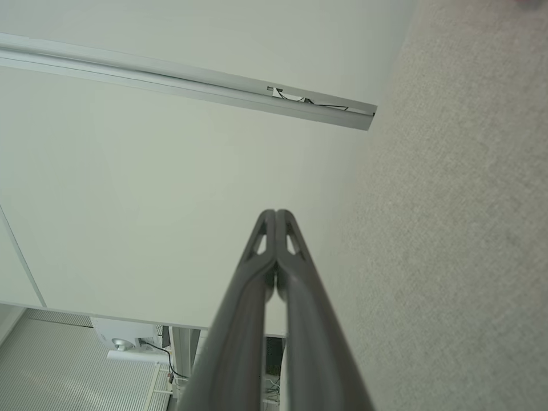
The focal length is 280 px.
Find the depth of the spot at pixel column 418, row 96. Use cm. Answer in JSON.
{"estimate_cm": 25.7}
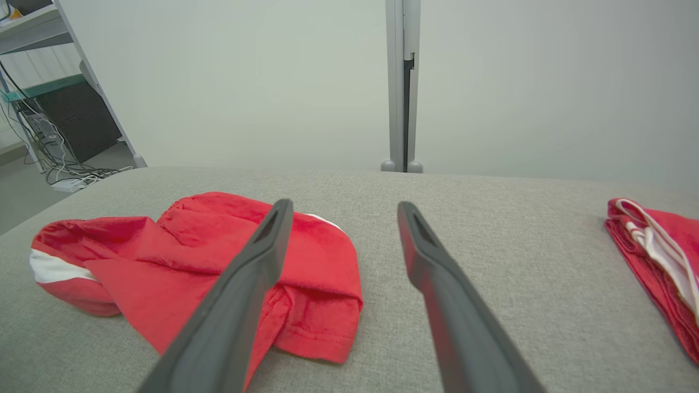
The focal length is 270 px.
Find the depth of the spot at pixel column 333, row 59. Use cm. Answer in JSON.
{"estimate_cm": 63.9}
